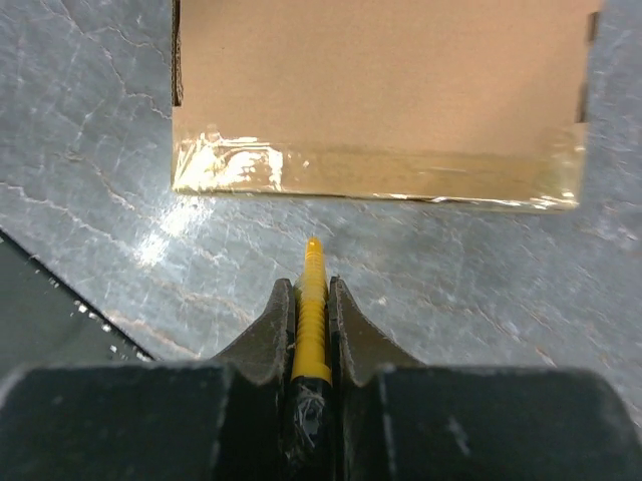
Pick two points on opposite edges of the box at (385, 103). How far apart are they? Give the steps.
Real span ≈ 19.5 cm
Opposite edges: (175, 102), (584, 105)
Span in pixels = √((584 - 175)² + (105 - 102)²) = 409 px
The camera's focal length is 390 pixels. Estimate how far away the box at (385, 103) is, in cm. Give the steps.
Depth = focal length · real span / span in pixels = 390 · 19.5 / 409 = 18.6 cm
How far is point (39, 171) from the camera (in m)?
0.230
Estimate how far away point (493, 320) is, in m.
0.235
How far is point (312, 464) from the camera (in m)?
0.078
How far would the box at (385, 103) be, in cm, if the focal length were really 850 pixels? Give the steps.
Depth = focal length · real span / span in pixels = 850 · 19.5 / 409 = 40.5 cm
